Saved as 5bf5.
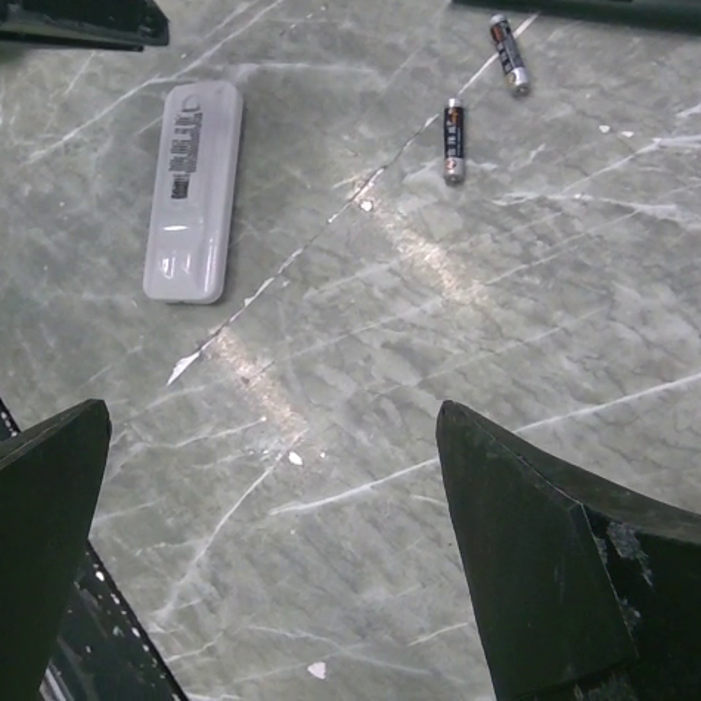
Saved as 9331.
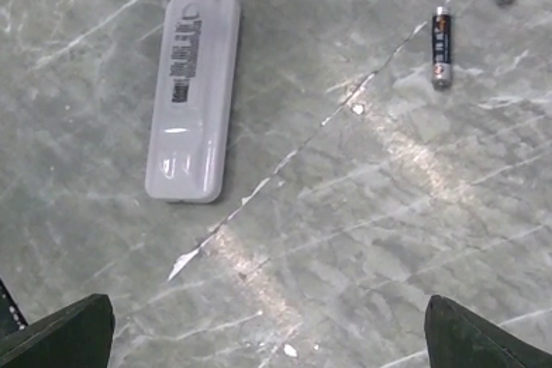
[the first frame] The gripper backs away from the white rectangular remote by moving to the right.
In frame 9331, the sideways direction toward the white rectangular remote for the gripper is left.
